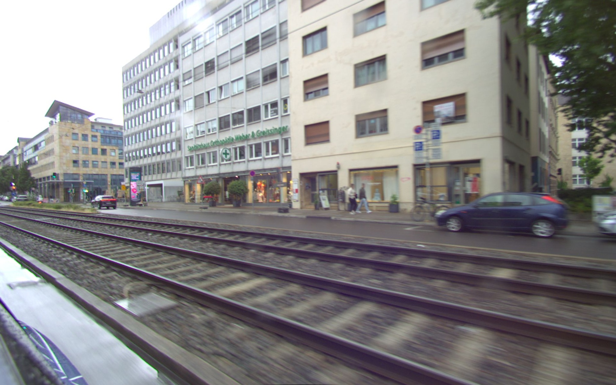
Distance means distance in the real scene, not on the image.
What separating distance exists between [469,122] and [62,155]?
9202cm

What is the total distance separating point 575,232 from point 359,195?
10243 mm

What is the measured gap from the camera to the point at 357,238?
9519 mm

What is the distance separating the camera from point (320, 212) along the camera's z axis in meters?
22.7

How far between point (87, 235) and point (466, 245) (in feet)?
43.8

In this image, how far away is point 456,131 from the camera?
16839mm

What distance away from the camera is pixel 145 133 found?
202ft

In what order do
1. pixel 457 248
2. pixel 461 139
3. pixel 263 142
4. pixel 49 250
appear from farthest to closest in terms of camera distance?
pixel 263 142 > pixel 461 139 > pixel 49 250 > pixel 457 248

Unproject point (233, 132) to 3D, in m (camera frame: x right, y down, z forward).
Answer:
(-6.96, -5.66, 31.88)

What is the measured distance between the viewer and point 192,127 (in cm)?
3694

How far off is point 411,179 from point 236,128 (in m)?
19.2

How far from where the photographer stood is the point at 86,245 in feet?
34.2

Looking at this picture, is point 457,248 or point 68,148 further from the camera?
point 68,148

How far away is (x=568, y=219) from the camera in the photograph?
9886 mm

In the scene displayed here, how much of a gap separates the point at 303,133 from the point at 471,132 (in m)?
11.4

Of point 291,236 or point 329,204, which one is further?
point 329,204

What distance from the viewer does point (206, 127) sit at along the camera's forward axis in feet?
116

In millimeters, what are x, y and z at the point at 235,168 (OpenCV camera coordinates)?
(-6731, -2212, 31774)

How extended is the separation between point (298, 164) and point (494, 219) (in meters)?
15.2

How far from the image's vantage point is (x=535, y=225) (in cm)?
1035

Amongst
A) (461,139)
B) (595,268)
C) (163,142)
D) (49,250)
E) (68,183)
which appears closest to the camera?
(595,268)

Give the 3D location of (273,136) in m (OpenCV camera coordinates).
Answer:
(-2.57, -4.68, 28.08)
